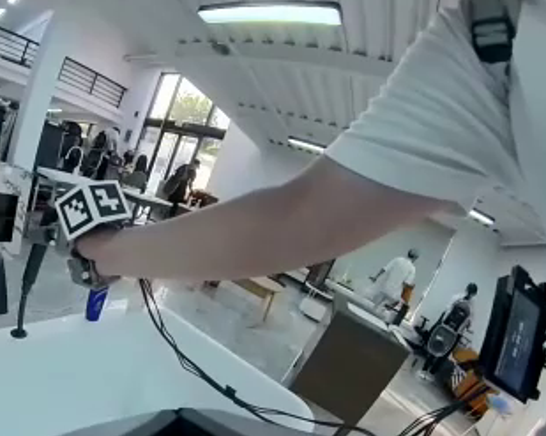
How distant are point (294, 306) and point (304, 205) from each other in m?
4.19

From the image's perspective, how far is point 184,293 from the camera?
2.70m

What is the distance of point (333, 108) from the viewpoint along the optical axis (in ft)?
13.62

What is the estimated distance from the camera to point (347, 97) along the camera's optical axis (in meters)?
3.71

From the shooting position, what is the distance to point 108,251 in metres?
0.33

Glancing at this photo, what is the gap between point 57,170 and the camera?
100.85 inches

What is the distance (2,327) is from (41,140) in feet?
7.28

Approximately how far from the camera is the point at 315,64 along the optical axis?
2871 millimetres

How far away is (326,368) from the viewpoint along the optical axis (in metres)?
1.48

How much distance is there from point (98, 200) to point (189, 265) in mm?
163

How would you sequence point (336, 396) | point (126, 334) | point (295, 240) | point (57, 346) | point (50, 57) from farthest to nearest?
point (50, 57) > point (336, 396) > point (126, 334) > point (57, 346) > point (295, 240)

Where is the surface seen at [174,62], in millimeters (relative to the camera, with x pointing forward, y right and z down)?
(3521, -1210, -2262)

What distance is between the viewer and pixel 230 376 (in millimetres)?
795

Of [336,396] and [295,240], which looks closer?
[295,240]

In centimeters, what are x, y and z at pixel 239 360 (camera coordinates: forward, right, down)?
(85.1, -9.2, 49.4)

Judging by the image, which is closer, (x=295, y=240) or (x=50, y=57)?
(x=295, y=240)

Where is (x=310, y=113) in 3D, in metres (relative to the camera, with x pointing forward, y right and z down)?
(4.616, 0.649, -1.690)

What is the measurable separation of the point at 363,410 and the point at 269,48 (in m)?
3.45

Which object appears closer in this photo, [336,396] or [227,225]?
[227,225]

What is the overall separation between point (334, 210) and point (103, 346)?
0.73 meters

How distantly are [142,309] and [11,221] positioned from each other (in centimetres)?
182.3

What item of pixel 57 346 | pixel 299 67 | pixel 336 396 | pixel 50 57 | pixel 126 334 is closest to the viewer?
pixel 57 346

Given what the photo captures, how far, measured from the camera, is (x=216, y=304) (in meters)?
2.85
